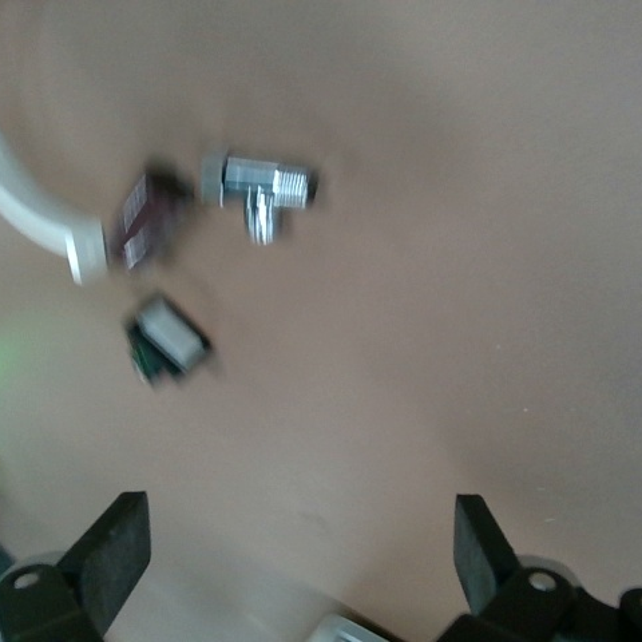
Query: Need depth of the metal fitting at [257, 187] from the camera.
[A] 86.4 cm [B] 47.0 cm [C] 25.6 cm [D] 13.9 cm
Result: C
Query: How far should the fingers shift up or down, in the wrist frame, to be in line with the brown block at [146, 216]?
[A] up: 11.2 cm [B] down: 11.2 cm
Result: A
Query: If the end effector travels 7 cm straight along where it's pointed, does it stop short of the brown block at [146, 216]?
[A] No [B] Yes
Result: B
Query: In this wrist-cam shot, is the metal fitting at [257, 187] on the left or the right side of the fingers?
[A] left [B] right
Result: A
